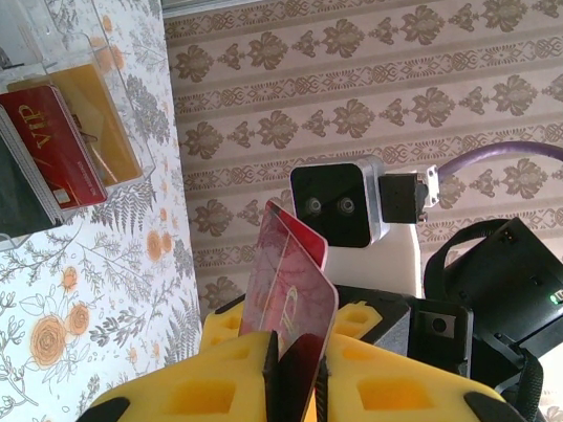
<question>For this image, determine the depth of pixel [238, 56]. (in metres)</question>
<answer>about 0.725m</answer>
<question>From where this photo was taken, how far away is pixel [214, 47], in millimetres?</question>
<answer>about 730mm</answer>
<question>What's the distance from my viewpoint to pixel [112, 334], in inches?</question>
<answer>about 16.7in</answer>
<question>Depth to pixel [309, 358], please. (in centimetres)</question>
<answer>about 7.8cm</answer>
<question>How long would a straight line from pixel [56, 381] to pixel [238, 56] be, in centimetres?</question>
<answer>about 58.0cm</answer>
